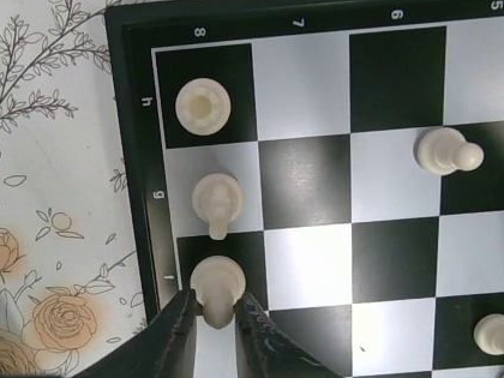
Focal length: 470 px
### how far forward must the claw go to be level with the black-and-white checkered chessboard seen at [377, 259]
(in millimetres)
24

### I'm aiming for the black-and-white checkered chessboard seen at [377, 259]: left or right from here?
right

